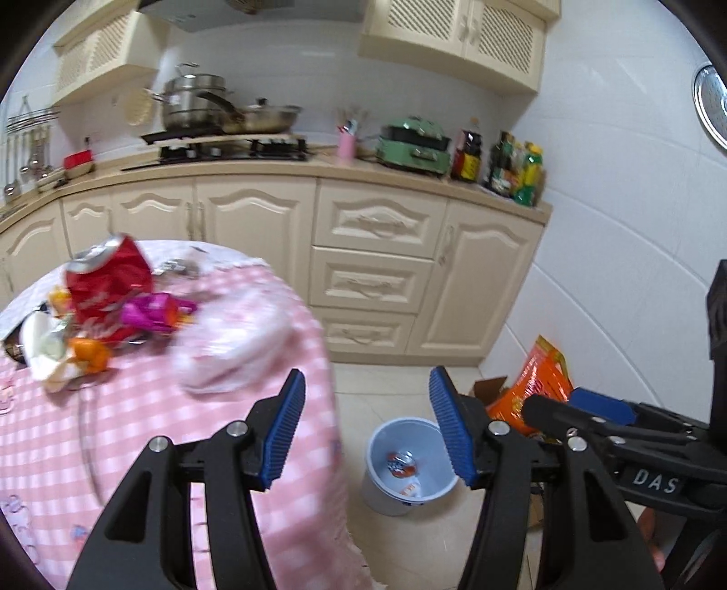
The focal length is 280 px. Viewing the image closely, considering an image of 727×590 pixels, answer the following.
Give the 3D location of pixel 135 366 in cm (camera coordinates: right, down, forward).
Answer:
(-20.0, 5.5, 17.7)

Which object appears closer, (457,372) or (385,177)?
(385,177)

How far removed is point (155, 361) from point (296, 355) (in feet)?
0.43

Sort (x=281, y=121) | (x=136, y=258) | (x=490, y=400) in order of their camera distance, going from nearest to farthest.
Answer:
(x=136, y=258) < (x=281, y=121) < (x=490, y=400)

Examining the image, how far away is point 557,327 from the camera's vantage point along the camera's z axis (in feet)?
2.63

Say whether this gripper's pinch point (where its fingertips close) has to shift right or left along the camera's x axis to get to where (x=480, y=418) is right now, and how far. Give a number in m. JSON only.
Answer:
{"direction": "right", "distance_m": 0.039}

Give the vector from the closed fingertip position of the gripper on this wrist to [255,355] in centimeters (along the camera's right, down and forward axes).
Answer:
(-8.2, 0.4, 6.4)

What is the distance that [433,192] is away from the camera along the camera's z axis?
0.80 meters

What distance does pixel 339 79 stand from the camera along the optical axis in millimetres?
988

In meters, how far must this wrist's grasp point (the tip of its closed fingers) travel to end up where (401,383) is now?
1.08

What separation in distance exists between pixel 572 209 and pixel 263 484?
1.06m

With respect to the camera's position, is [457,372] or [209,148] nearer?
[209,148]

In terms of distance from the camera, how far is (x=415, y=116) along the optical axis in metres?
1.11

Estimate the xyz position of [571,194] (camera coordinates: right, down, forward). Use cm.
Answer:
(71.4, -37.8, 72.4)

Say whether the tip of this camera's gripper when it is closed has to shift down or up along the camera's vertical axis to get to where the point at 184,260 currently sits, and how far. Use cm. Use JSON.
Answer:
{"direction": "up", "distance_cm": 7.9}

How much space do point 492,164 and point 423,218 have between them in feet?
1.50

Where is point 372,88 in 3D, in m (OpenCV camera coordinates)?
(0.033, -1.009, 1.026)

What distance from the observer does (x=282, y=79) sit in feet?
3.13

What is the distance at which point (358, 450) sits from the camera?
86.8 cm

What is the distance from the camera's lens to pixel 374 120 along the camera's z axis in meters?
1.09

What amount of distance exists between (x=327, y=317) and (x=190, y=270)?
2.605 feet

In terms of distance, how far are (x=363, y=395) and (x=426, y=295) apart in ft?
1.52

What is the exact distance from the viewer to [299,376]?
0.372 ft

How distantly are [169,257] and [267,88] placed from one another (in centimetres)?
115.5

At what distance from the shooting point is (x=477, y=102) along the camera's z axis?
107.0 centimetres

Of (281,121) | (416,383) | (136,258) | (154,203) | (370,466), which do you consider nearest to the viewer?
(136,258)
